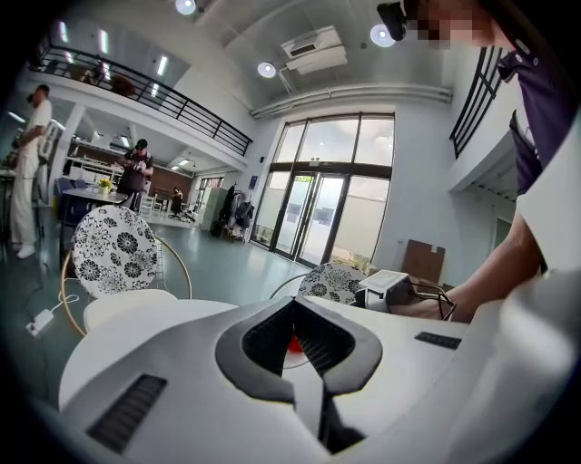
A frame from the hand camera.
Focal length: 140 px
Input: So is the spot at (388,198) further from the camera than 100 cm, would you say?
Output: Yes.
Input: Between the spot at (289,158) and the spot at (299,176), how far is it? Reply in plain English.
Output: The distance of the spot at (299,176) from the spot at (289,158) is about 75 cm.
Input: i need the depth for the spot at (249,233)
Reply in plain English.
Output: Looking through the camera, the spot at (249,233) is about 395 cm away.
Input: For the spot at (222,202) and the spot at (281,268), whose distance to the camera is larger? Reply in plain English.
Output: In this photo, of the spot at (222,202) and the spot at (281,268), the more distant one is the spot at (222,202).
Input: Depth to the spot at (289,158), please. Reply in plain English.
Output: The estimated depth of the spot at (289,158) from the camera is 381 cm.
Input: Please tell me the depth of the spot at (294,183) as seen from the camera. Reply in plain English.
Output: From where the picture was taken, the spot at (294,183) is about 367 cm away.
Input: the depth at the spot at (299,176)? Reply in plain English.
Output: From the lens, the spot at (299,176) is about 362 cm away.
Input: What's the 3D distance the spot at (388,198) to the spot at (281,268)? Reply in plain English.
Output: The straight-line distance between the spot at (388,198) and the spot at (281,268) is 253 cm.
